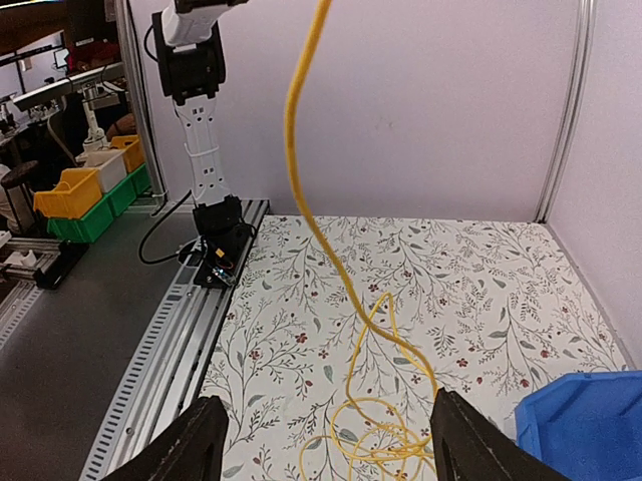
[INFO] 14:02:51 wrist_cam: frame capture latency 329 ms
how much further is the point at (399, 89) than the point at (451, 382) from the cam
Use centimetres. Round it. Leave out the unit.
23
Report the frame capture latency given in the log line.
329 ms
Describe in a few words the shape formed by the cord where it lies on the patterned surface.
Loose, tangled loops
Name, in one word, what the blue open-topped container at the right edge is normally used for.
Storage
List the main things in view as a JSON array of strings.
["yellow cord", "floral-patterned surface", "blue container", "black gripper fingers", "white and black robot arm", "metal rail", "orange, yellow and green bins", "pale wall panels"]
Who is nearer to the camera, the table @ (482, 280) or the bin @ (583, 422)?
bin
